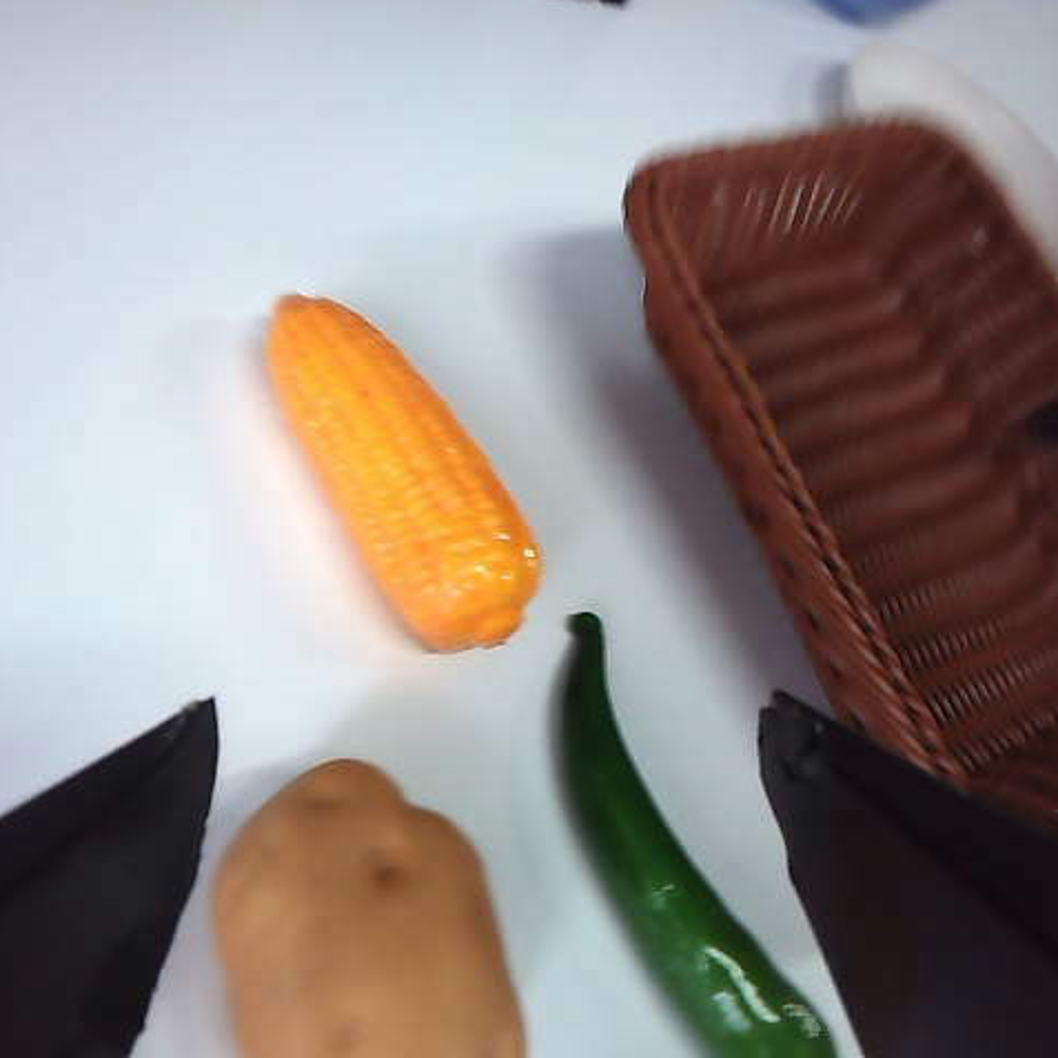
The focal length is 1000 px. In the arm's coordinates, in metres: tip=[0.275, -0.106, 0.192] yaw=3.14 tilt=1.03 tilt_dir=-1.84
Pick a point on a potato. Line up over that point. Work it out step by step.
Potato: pixel (353, 914)
Where the gripper would land: (286, 927)
Gap right in the image ≈ 0.013 m
Gap up in the image ≈ 0.003 m
Image right, in the arm's axes = (cos(yaw), sin(yaw)) = (cos(3.14), sin(3.14)) = (-1.000, 0.002)
Image up, in the arm's axes = (-sin(yaw), cos(yaw)) = (-0.002, -1.000)
Move = gap right * image right + gap up * image up = 0.013 * (-1.000, 0.002) + 0.003 * (-0.002, -1.000) = (-0.013, -0.003) m
New position = tip + move = (0.275, -0.106) + (-0.013, -0.003) = (0.262, -0.109) m
Distance to move = sqrt((-0.013)^2 + (-0.003)^2) = 0.013 m
Already lined up (within 0.02 m)? 0.013 < 0.02, so yes
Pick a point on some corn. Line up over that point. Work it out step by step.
Corn: pixel (442, 537)
Where the gripper would land: (286, 927)
Gap right in the image ≈ 0.036 m
Gap up in the image ≈ 0.116 m
Image right, in the arm's axes = (cos(yaw), sin(yaw)) = (cos(3.14), sin(3.14)) = (-1.000, 0.002)
Image up, in the arm's axes = (-sin(yaw), cos(yaw)) = (-0.002, -1.000)
Move = gap right * image right + gap up * image up = 0.036 * (-1.000, 0.002) + 0.116 * (-0.002, -1.000) = (-0.036, -0.116) m
New position = tip + move = (0.275, -0.106) + (-0.036, -0.116) = (0.239, -0.222) m
Distance to move = sqrt((-0.036)^2 + (-0.116)^2) = 0.121 m
Already lined up (within 0.02 m)? 0.121 >= 0.02, so no
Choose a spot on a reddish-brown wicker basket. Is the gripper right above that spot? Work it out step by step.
Reddish-brown wicker basket: pixel (861, 324)
Where the gripper would land: (286, 927)
Gap right in the image ≈ 0.228 m
Gap up in the image ≈ 0.277 m
Image right, in the arm's axes = (cos(yaw), sin(yaw)) = (cos(3.14), sin(3.14)) = (-1.000, 0.002)
Image up, in the arm's axes = (-sin(yaw), cos(yaw)) = (-0.002, -1.000)
Move = gap right * image right + gap up * image up = 0.228 * (-1.000, 0.002) + 0.277 * (-0.002, -1.000) = (-0.229, -0.277) m
New position = tip + move = (0.275, -0.106) + (-0.229, -0.277) = (0.046, -0.383) m
Distance to move = sqrt((-0.229)^2 + (-0.277)^2) = 0.359 m
Lined up (within 0.02 m)? 0.359 >= 0.02, so no
